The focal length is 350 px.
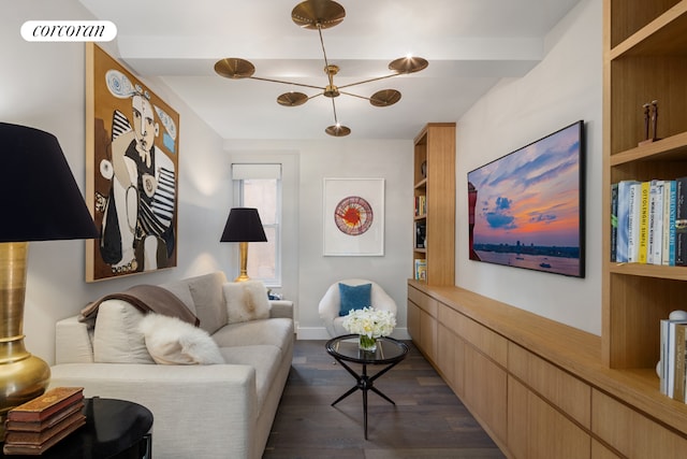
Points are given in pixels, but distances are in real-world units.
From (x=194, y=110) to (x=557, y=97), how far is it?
3239 mm

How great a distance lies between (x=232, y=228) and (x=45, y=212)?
272 cm

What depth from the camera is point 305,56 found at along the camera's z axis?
2.35 metres

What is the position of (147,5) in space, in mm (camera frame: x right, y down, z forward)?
(-1121, -1278, 1987)

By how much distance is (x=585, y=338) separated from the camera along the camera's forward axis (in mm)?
1747

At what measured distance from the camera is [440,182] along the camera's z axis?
3971 mm

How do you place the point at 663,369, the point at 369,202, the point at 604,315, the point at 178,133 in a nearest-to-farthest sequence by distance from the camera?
the point at 663,369 → the point at 604,315 → the point at 178,133 → the point at 369,202

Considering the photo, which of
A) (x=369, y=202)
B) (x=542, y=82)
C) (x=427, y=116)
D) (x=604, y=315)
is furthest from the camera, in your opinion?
(x=369, y=202)

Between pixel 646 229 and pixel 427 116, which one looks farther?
pixel 427 116

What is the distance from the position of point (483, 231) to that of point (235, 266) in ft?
11.0

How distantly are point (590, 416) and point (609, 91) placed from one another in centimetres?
128

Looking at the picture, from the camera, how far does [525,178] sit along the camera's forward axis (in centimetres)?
241

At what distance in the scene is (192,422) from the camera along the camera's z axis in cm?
157

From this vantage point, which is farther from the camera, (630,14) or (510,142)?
(510,142)

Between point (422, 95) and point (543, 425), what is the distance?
8.75 feet

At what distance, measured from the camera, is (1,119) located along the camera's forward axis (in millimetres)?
1501

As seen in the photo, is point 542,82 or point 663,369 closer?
point 663,369

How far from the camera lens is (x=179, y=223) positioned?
3.23m

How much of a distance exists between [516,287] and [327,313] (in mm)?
2140

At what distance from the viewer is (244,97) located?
10.7ft

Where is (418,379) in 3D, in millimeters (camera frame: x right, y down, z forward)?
(693, 1397, 3227)

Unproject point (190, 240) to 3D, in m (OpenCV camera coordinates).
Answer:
(-1.54, 0.11, 3.49)

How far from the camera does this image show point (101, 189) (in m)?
2.04
